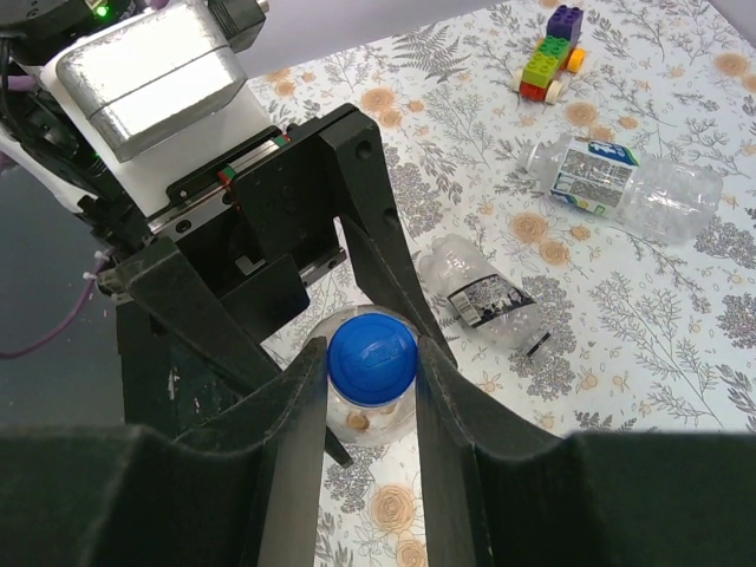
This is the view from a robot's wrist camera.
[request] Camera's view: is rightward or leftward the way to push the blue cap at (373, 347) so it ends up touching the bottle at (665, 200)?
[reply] Rightward
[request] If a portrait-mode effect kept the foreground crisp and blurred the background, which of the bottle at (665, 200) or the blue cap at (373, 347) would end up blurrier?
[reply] The bottle
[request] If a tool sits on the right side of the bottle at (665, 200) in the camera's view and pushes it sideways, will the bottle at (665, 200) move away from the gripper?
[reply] No
